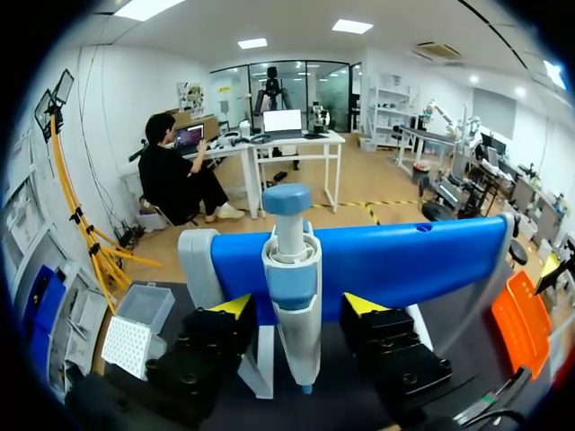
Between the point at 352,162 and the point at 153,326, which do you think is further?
the point at 352,162

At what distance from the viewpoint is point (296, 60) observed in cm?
377.2

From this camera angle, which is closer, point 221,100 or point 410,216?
point 410,216

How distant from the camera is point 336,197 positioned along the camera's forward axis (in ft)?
5.970

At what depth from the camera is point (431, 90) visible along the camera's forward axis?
293.7 cm

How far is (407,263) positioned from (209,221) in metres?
1.988

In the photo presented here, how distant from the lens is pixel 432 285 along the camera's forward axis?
4.60 inches

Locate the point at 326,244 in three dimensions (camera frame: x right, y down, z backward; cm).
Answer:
(1.6, 1.1, -10.3)

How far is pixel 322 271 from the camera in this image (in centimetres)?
10.7

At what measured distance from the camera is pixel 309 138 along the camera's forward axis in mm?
1485

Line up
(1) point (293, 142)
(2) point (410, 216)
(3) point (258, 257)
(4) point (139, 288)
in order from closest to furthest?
(3) point (258, 257) → (4) point (139, 288) → (1) point (293, 142) → (2) point (410, 216)

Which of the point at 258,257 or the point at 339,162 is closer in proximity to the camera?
the point at 258,257

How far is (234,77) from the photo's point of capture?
3.948 meters

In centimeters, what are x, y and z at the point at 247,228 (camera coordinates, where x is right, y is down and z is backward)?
(-47.2, 3.6, -178.9)

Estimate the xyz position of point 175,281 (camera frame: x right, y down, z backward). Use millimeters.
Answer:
(-998, 468, -1295)

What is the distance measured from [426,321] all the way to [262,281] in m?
0.366

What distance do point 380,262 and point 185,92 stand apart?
14.920ft

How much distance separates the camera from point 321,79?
4171 millimetres

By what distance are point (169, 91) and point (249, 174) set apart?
2.849m

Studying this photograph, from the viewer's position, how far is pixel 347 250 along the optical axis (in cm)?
10.3

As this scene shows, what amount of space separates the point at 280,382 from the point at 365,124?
16.055 feet

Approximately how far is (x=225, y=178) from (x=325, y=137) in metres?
1.869

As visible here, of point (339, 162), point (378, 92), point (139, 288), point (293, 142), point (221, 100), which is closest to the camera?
point (139, 288)
